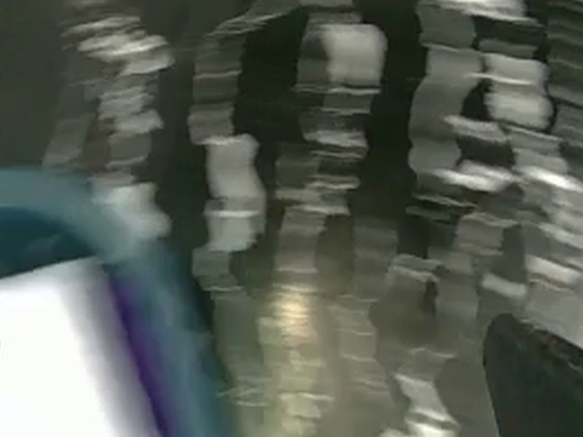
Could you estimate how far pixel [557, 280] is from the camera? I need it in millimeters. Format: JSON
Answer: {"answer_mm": 367}
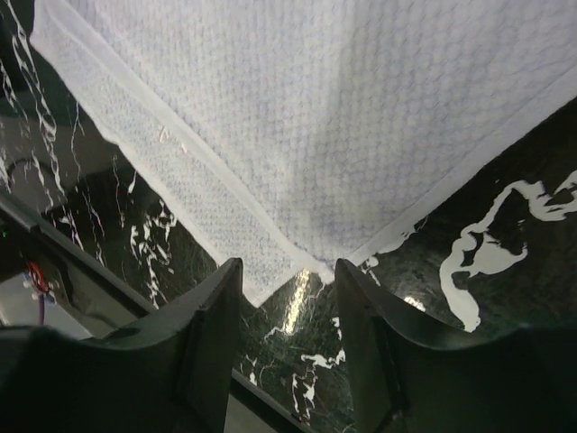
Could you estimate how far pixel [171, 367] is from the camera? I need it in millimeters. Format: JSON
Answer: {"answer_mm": 63}
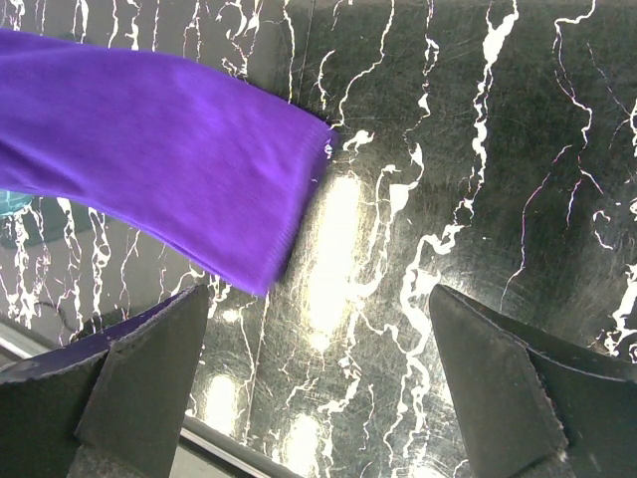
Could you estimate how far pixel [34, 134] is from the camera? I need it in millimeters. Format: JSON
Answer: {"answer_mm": 280}
